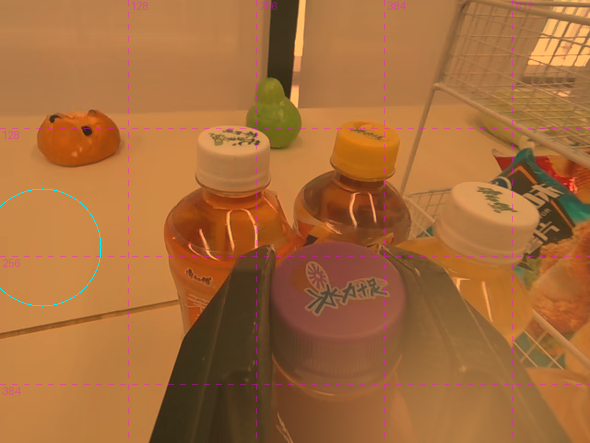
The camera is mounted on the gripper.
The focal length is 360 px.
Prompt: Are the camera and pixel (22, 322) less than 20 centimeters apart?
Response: No.

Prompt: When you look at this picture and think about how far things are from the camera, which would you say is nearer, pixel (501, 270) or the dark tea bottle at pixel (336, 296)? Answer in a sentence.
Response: Of pixel (501, 270) and the dark tea bottle at pixel (336, 296), the camera is closer to the dark tea bottle at pixel (336, 296).

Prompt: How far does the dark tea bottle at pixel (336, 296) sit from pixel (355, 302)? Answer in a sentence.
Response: Pixel (355, 302) and the dark tea bottle at pixel (336, 296) are 0.4 centimeters apart.

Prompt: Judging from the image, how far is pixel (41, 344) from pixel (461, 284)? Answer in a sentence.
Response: A straight line from pixel (41, 344) to pixel (461, 284) would be 24.8 centimeters long.

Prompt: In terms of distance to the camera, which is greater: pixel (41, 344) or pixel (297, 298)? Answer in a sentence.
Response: As for pixel (41, 344) and pixel (297, 298), the farther away is pixel (41, 344).

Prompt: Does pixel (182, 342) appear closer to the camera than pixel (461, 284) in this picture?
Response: Yes.

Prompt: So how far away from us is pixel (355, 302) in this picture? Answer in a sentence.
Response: The image puts pixel (355, 302) at a depth of 7.5 centimeters.

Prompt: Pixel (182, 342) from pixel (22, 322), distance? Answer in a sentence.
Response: As the crow flies, pixel (182, 342) to pixel (22, 322) is 24.3 centimeters.

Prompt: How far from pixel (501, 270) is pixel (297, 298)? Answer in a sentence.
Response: The 3D distance between pixel (297, 298) and pixel (501, 270) comes to 8.7 centimeters.

